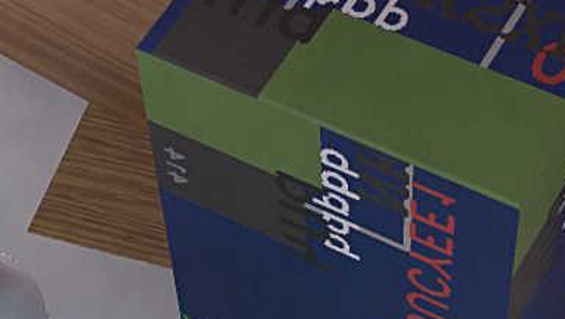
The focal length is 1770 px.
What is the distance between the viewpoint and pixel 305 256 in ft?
1.357

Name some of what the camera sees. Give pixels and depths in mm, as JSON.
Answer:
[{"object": "box", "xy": [382, 210], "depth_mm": 382}]

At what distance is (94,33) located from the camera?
0.575 metres

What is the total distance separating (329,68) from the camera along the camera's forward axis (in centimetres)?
37.8

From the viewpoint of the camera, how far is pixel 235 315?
0.456 metres
